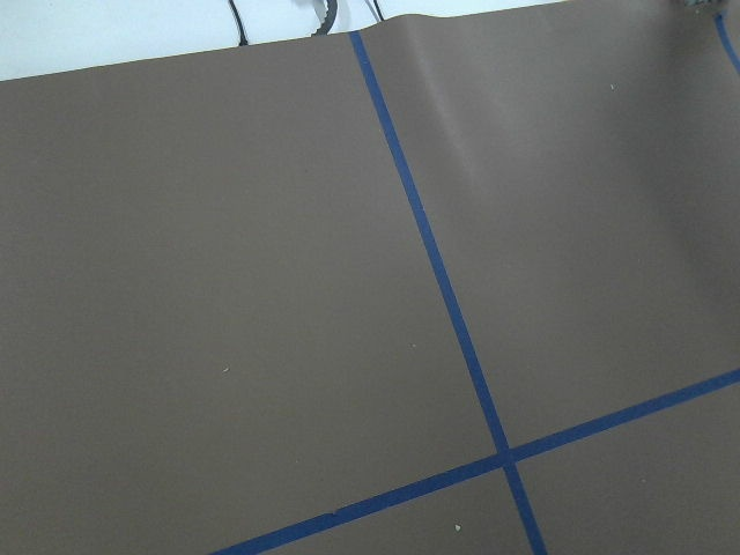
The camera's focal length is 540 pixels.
Q1. how far away is pixel [569, 348] from the camera in this shot
I need it in inches.
A1. 17.1

Q2. how far away is pixel [16, 457] from the camera in this shot
I need it in inches.
A2. 13.9

Q3. how far away is pixel [217, 330] from the camera in this shot
I need it in inches.
A3. 15.7

Q4. how far away is pixel [250, 231] from the camera in this shot
I need it in inches.
A4. 16.8

Q5. how far away is pixel [471, 67] from the camera in this shot
I need it in inches.
A5. 20.0

Q6. how far away is pixel [663, 198] from the camera in this shot
I need it in inches.
A6. 19.5

